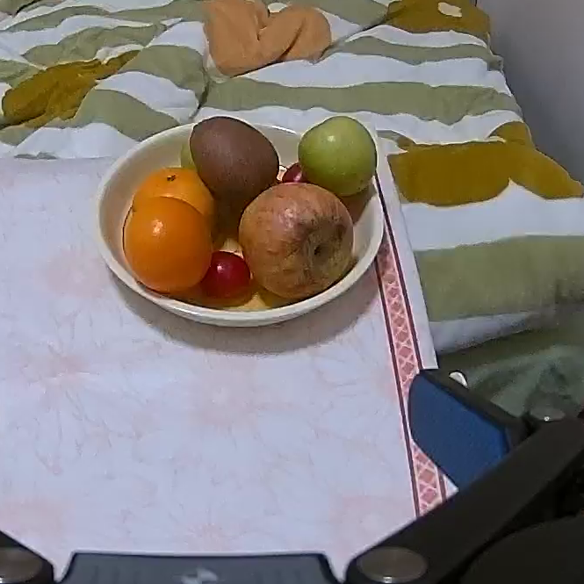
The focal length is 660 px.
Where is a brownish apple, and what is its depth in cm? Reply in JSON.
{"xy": [298, 241], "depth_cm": 38.1}
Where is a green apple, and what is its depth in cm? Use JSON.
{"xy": [337, 155], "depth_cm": 43.7}
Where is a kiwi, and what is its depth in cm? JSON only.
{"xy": [230, 159], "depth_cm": 43.0}
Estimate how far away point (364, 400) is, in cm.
37.1
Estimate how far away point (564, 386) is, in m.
0.68
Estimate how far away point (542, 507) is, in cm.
6.9
